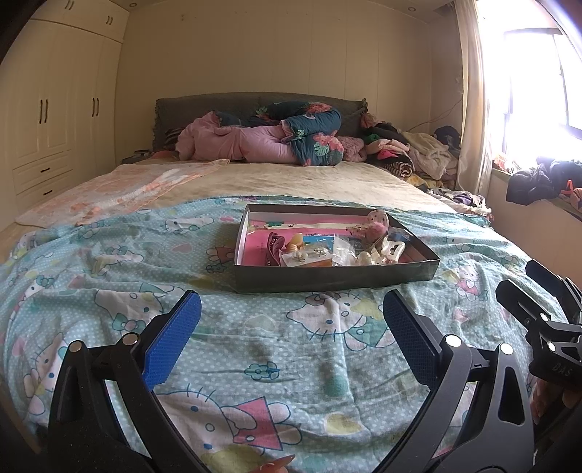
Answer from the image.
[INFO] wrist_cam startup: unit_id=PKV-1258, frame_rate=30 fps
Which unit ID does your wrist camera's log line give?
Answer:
The log line gives the unit ID PKV-1258.
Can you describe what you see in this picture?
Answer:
My open black gripper with blue pads faces a bed with a cartoon-print cover, where an open box of small items sits, with piled bedding and clothes behind it, cream wardrobes on the left, and another black gripper by a bright window on the right.
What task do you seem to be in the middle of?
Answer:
I seem to be sorting or picking up small items in an open box on a bed, though no item is being moved yet.
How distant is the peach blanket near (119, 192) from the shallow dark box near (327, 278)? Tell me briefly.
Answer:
approx 79.0 centimeters
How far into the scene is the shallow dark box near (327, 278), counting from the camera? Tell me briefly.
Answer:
Somewhere near 26.7 centimeters.
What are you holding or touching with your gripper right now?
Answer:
Nothing, the jaws are open and empty.
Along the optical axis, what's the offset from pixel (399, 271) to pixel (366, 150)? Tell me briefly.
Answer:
by 151.0 centimeters
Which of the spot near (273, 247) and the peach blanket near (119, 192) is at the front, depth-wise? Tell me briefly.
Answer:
It's the spot near (273, 247).
